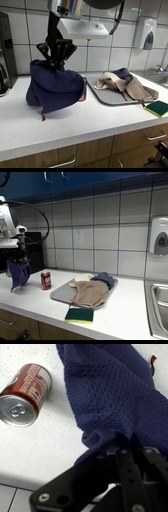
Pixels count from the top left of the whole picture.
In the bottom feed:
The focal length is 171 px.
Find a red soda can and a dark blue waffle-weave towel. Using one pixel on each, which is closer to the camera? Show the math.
Red soda can: pixel (26, 390), depth: about 22.6 cm
Dark blue waffle-weave towel: pixel (108, 390), depth: about 13.9 cm
Compare the depths: 13.9 < 22.6
Closer to the camera: dark blue waffle-weave towel
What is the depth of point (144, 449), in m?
0.131
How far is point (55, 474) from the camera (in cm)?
51.1
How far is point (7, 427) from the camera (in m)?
0.389
